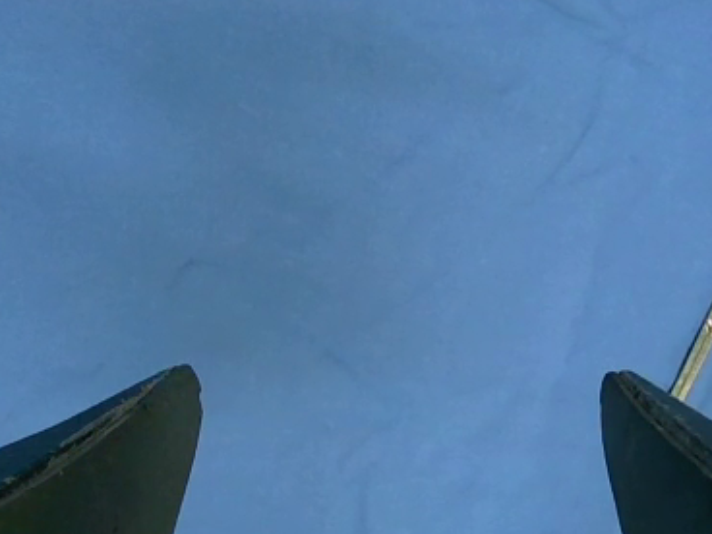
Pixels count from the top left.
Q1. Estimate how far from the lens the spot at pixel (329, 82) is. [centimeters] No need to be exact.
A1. 27 centimeters.

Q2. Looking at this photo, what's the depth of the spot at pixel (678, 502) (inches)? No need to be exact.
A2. 4 inches.

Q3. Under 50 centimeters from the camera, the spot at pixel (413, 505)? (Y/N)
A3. Y.

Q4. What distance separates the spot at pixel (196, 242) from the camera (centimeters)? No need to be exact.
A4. 27 centimeters.

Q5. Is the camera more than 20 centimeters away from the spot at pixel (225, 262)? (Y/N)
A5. Y.

